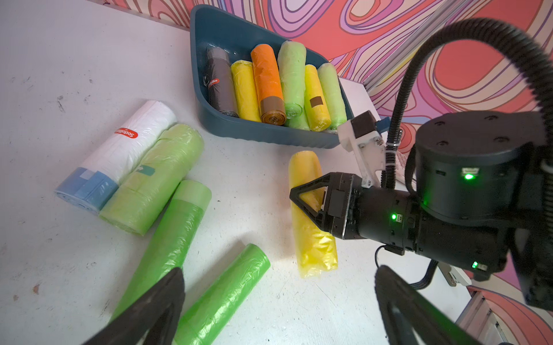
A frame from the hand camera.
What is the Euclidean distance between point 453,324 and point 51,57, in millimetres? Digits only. 456
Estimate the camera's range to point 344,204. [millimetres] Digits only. 202
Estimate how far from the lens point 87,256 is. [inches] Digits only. 8.0
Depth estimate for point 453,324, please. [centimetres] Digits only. 6.1
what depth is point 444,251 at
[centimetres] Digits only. 16.9
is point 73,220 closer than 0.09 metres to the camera No
